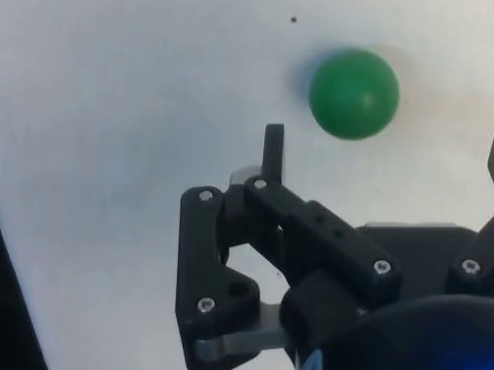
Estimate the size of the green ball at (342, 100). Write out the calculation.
True span ≈ 4.4 cm
Opposite edges: (313, 115), (394, 75)
Apparent span = √((394 - 313)² + (115 - 75)²) = 90 px
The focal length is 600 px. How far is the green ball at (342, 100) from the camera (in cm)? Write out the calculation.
Depth = focal length · true span / apparent span = 600 · 4.4 / 90 = 29.3 cm
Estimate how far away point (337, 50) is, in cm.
30.6
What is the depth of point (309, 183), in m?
0.363
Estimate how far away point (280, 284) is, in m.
0.422
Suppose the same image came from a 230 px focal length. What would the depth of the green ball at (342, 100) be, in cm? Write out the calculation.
Depth = focal length · true span / apparent span = 230 · 4.4 / 90 = 11.2 cm
